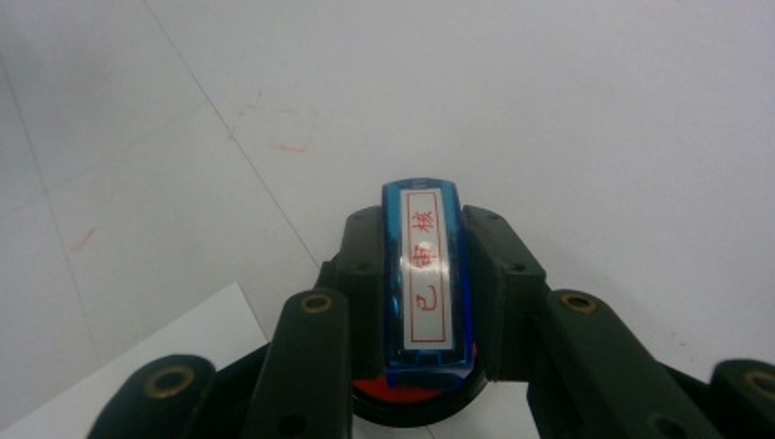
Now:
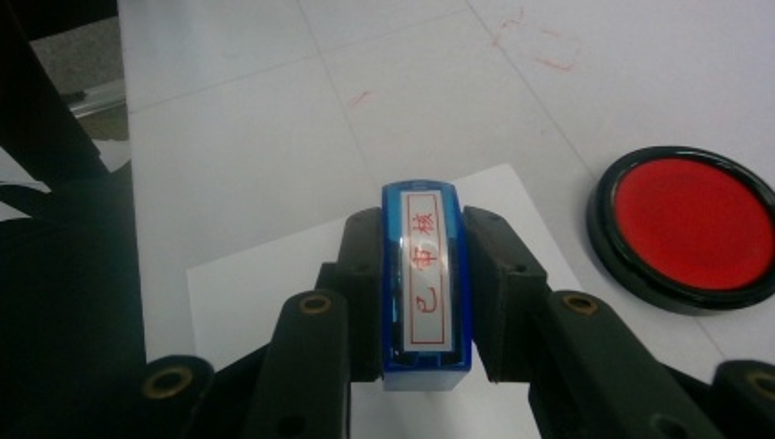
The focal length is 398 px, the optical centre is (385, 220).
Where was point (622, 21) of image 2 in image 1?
[360, 80]
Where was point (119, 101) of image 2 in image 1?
hidden
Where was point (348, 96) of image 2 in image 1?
[73, 238]
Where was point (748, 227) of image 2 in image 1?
hidden
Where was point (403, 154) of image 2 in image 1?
[127, 297]
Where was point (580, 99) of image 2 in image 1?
[314, 183]
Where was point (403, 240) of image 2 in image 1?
moved
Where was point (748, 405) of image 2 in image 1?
on the gripper
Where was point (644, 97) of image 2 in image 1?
[379, 165]
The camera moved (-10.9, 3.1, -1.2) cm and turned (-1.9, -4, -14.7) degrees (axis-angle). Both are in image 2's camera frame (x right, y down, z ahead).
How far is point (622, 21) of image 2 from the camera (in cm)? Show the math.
Match in image 1: (360, 80)
Lens distortion: small
Without the rotation = (360, 80) rotated by (1.9, 4, 14.7) degrees = (426, 67)
Shift in x = 426 − 622 = -196 px
Pixels from centre = 426 − 385 = 41 px
Depth = (focal length × move right − pixels from centre × move ahead) ÷ shift = (398 × (-10.9) − 41 × (-1.2)) ÷ (-196) = (-4338.2 − (-49.2)) ÷ (-196) = -4289 ÷ (-196) = 21.9 cm
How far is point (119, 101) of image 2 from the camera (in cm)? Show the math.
Match in image 1: hidden, so can't triangulate
Depth ≈ 118.2 cm
